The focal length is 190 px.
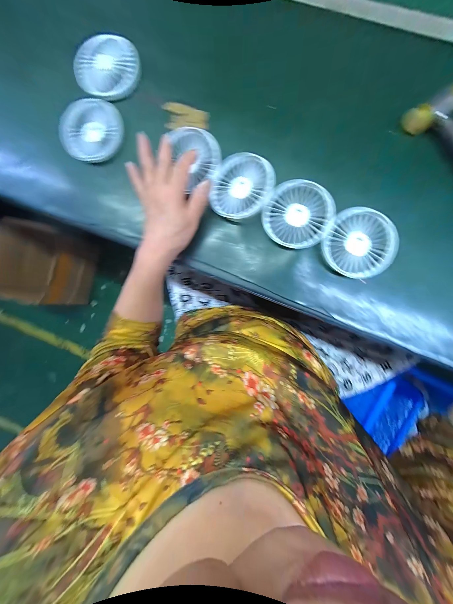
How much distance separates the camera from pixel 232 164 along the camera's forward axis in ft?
0.908

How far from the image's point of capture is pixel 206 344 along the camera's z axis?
0.235 m

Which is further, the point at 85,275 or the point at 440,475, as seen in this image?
the point at 85,275

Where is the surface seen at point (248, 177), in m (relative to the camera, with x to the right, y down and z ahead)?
(0.030, -0.175, 0.271)

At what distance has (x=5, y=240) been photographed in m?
0.839

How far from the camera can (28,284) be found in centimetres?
99.8

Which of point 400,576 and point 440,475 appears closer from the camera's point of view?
point 400,576

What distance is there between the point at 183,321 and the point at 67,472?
1.156 feet

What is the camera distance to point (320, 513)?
0.498 feet

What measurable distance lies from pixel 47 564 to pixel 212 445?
100 millimetres

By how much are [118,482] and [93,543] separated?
2.6cm

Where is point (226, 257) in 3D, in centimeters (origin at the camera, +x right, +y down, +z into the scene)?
(0.0, -6.8, 29.6)

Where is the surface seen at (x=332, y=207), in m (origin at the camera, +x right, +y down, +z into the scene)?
(0.142, -0.127, 0.257)

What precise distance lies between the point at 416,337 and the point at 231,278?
10.63 inches

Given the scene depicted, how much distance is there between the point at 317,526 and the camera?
0.142 metres

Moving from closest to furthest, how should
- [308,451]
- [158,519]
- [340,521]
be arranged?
[158,519], [340,521], [308,451]

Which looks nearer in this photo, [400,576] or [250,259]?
[400,576]

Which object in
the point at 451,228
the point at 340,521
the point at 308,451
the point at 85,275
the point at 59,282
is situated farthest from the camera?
the point at 85,275

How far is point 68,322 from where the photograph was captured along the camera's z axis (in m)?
1.018

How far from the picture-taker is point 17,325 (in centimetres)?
112.1

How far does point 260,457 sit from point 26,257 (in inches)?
52.22

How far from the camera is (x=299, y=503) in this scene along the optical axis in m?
0.146

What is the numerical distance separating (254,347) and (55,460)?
20.5 cm
